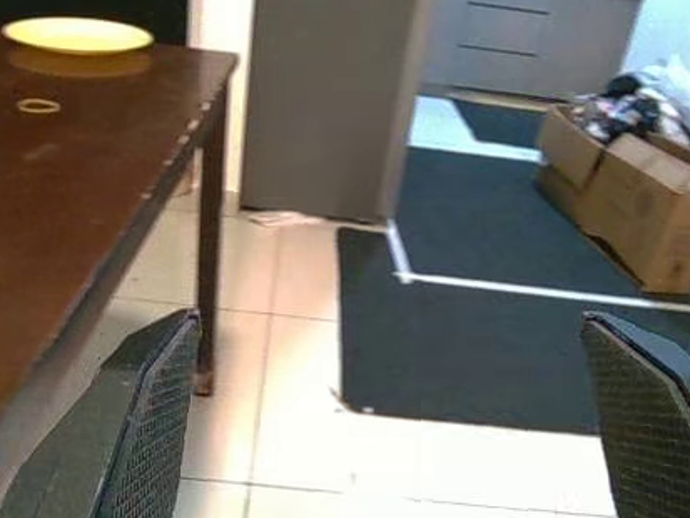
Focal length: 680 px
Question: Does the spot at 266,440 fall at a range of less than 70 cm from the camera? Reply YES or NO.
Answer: NO

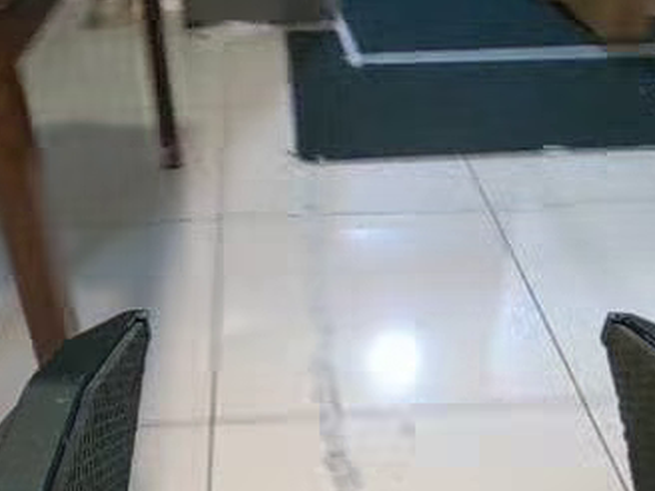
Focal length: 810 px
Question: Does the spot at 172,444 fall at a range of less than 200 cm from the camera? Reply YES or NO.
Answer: YES

